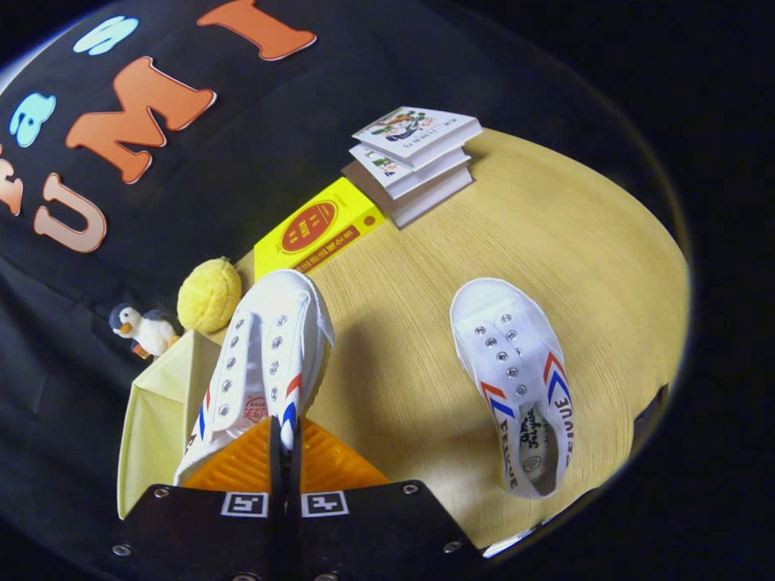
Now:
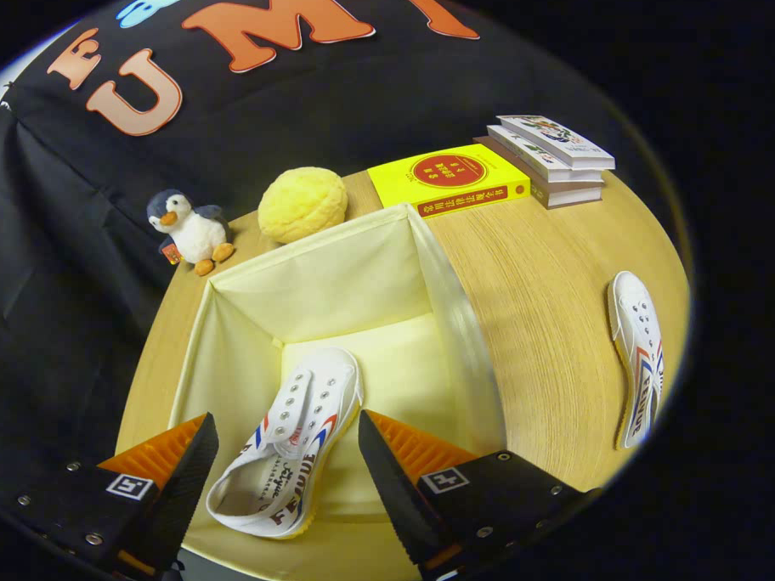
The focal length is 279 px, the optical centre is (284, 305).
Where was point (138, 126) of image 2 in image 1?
[83, 244]
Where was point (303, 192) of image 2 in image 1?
[196, 294]
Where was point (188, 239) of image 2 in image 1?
[146, 340]
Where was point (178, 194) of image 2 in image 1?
[127, 307]
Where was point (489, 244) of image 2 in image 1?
[340, 294]
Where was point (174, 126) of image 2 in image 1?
[110, 239]
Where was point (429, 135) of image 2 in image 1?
[308, 185]
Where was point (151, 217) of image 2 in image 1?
[114, 329]
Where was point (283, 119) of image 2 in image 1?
[185, 216]
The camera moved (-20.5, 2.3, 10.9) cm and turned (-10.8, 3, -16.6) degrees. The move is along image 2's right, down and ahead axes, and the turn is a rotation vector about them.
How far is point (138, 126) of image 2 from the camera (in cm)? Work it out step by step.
Same point in image 1: (83, 244)
Lens distortion: too large to triangulate
Estimated depth ≈ 55.4 cm
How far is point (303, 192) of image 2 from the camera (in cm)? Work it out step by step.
Same point in image 1: (196, 294)
Lens distortion: too large to triangulate
Estimated depth ≈ 40.3 cm
